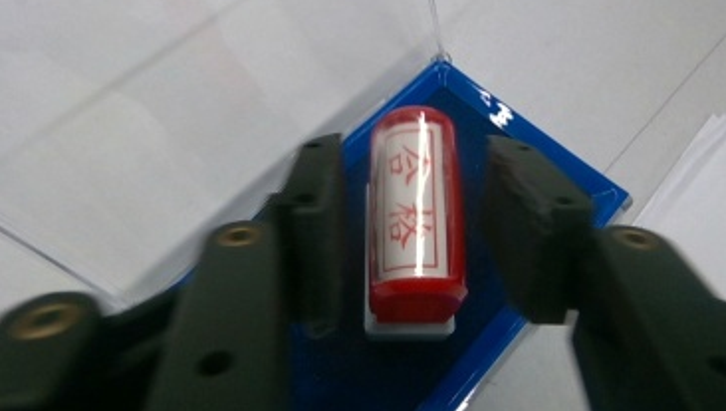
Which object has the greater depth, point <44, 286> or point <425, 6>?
Point <425, 6> lies farther out.
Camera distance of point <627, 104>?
Estimated at 0.171 meters.
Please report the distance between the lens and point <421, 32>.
I'd estimate 0.190 meters.
